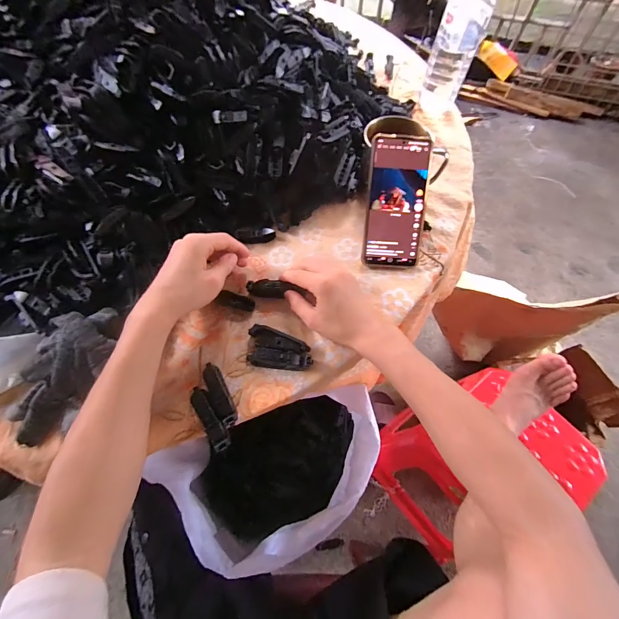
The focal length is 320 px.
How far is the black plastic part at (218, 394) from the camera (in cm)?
34.4
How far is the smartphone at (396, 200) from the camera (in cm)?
42.4
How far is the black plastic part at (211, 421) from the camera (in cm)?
33.4
